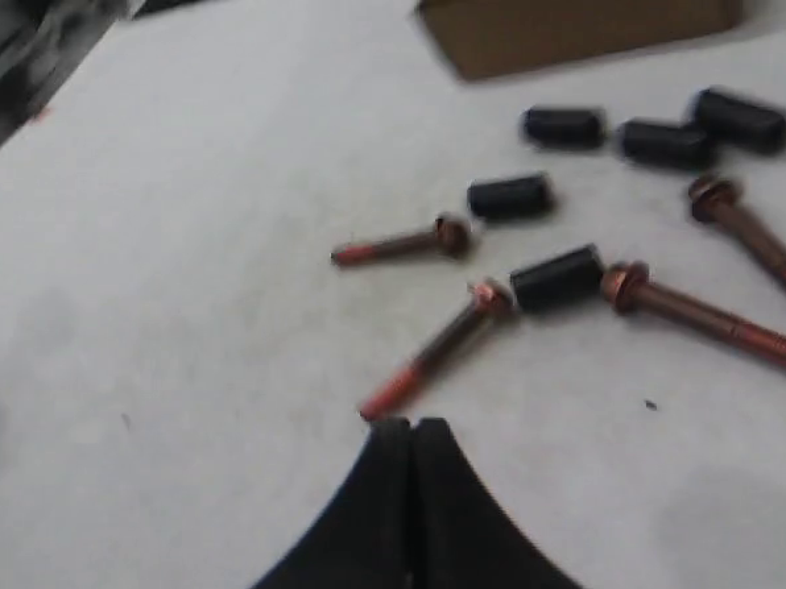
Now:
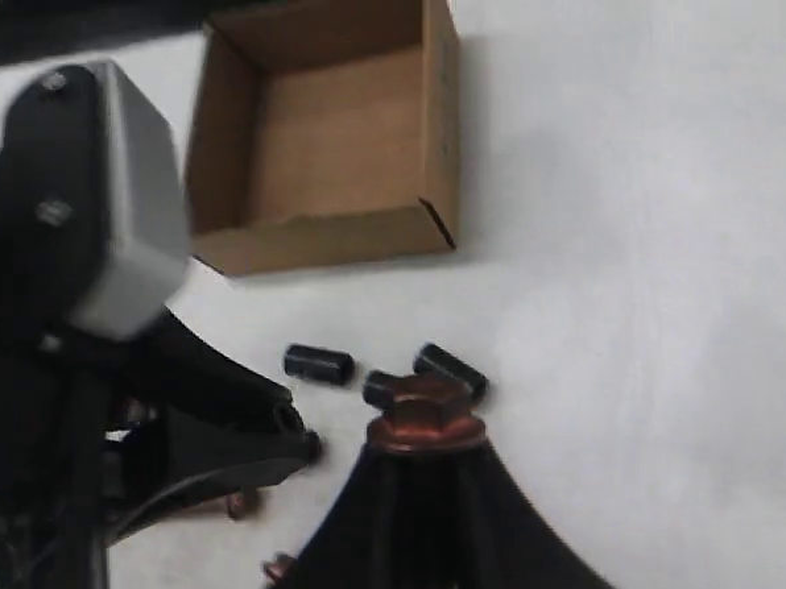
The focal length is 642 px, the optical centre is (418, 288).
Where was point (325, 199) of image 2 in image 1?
out of view
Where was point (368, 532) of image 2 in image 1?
on the gripper
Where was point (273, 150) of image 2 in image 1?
out of view
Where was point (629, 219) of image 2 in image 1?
out of view
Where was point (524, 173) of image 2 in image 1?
out of view
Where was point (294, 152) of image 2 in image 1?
out of view
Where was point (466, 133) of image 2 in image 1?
out of view
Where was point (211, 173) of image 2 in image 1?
out of view
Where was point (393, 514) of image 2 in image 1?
on the gripper
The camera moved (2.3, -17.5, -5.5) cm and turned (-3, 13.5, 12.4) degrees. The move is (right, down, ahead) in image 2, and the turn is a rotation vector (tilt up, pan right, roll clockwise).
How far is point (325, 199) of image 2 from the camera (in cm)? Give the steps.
Same point in image 1: out of view, so can't triangulate
Depth ≈ 42.8 cm
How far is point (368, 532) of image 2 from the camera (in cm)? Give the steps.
Same point in image 1: it moves with the camera, so can't triangulate
Depth ≈ 8.4 cm
